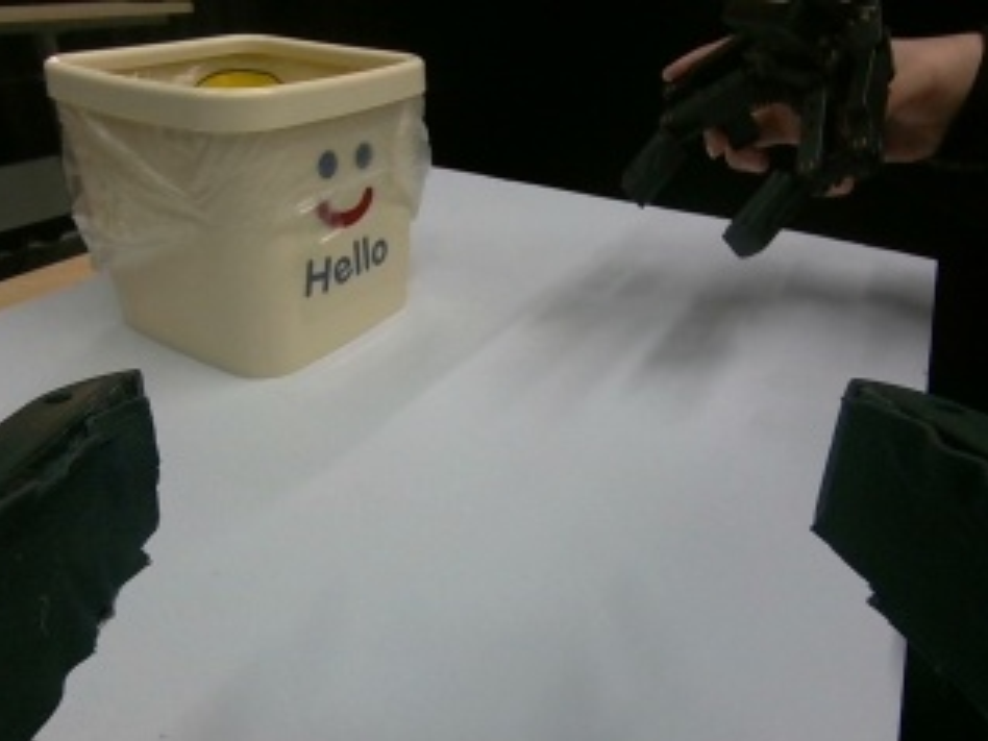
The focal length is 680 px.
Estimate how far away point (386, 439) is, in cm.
32.3
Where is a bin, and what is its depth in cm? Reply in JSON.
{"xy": [248, 151], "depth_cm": 30.4}
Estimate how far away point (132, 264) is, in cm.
37.0
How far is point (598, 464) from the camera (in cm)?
30.7
